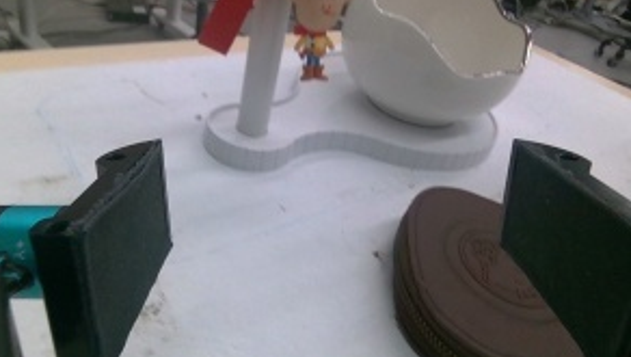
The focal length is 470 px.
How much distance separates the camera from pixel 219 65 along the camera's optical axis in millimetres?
393

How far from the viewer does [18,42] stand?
1565 mm

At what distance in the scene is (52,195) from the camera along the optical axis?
0.757 feet

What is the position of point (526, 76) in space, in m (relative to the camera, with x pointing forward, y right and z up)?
(0.559, 0.247, 0.120)

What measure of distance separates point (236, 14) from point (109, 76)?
6.26 inches

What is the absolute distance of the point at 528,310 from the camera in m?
0.21

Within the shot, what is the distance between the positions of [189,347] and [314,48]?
15.0 centimetres

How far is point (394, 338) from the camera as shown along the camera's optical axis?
21.2 centimetres

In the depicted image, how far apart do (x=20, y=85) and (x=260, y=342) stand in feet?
0.80

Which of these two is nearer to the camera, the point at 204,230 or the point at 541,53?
the point at 204,230

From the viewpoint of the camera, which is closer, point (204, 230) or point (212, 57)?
point (204, 230)

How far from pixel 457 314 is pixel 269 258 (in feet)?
0.30

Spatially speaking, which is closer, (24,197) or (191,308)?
(191,308)

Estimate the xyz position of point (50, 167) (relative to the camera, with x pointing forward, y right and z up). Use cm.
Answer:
(24.8, -14.4, 0.6)

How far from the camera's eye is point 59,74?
1.064ft

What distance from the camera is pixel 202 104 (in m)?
0.34

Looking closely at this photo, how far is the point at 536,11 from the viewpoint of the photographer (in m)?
3.60
